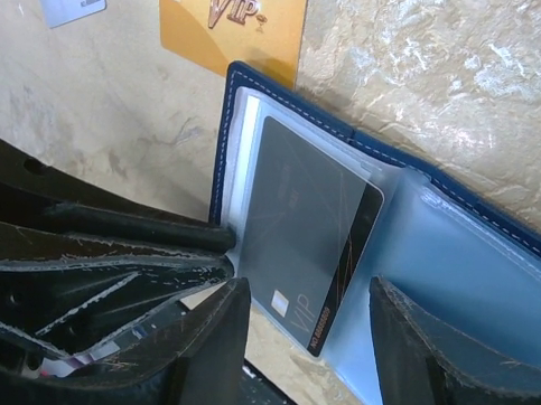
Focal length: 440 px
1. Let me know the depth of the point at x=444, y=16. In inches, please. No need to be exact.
5
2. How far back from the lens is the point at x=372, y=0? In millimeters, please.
129
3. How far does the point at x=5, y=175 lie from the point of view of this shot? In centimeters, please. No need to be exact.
17
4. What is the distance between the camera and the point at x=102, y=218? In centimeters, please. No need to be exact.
18
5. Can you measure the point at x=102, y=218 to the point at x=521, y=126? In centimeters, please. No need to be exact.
15
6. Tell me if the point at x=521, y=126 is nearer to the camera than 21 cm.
yes
